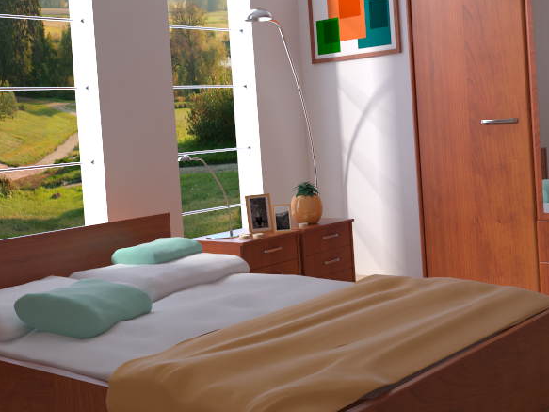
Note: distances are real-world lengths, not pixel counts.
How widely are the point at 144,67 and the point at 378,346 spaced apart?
2.49 meters

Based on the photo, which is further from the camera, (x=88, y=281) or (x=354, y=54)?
(x=354, y=54)

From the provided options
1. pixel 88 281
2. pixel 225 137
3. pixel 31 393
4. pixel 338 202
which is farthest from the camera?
pixel 225 137

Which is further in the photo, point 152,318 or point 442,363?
point 152,318

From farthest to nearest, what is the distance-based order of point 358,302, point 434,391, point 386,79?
point 386,79
point 358,302
point 434,391

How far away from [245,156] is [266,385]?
3145 mm

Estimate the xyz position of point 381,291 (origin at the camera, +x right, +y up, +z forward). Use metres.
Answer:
(0.38, -0.30, 3.02)

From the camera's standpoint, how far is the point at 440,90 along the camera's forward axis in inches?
166

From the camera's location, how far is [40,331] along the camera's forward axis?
2.77m

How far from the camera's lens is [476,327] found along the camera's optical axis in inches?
99.9

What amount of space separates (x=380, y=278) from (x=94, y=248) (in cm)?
137

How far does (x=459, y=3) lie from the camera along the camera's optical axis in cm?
410

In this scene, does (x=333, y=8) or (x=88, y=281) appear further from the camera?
(x=333, y=8)

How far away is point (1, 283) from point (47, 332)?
0.77m

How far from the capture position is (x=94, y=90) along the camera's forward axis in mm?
4110

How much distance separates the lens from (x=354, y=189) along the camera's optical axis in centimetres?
519

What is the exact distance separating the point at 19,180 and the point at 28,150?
23 centimetres

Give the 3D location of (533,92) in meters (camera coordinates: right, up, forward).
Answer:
(1.21, 0.53, 3.92)

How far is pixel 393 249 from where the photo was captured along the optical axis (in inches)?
199

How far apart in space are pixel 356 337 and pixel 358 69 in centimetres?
288

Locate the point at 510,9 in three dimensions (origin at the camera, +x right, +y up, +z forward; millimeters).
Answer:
(1113, 924, 3938)

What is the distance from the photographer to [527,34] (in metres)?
3.90

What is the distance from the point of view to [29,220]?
609 centimetres
